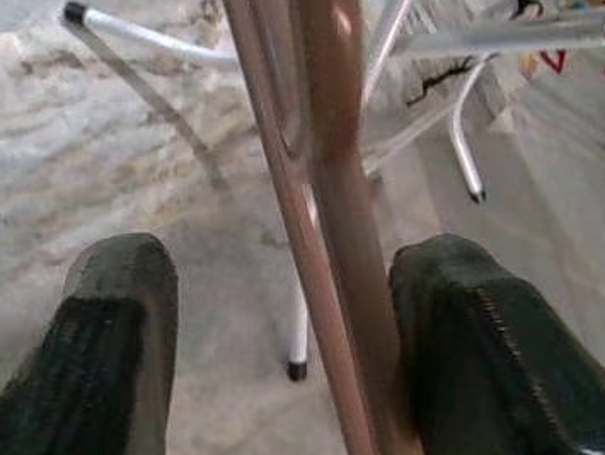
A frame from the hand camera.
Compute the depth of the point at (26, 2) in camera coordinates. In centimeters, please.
Roughly 95 cm.
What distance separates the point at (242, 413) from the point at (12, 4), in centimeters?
I'd say 64 cm.
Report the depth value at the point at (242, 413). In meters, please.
0.94 m from the camera.
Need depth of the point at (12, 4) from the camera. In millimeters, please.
Close to 934 mm.
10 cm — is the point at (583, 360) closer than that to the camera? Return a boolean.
True
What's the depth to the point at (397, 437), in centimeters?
About 8 cm.
